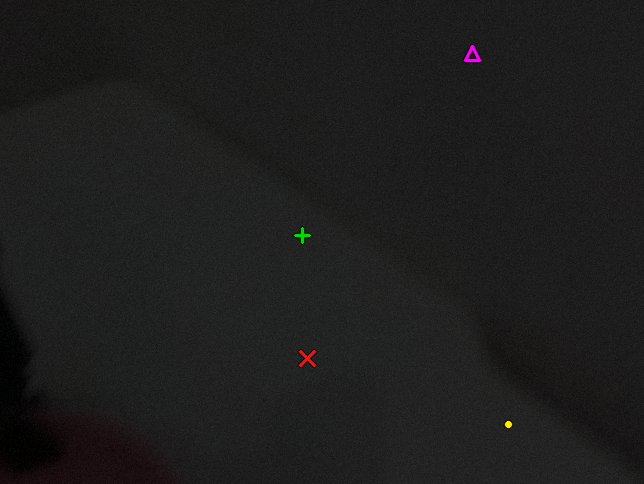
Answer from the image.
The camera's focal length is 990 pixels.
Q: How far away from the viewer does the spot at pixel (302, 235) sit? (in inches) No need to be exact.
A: About 28 inches from the camera.
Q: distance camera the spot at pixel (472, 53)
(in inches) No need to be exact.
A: About 21 inches.
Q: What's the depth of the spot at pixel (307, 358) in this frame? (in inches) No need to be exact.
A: Looks like 24 inches.
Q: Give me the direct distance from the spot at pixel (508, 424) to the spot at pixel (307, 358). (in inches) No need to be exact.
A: About 5 inches.
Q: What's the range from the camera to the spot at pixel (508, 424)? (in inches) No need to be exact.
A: About 23 inches.
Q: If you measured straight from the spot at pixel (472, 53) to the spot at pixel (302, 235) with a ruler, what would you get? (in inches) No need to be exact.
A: They're about 9 inches apart.
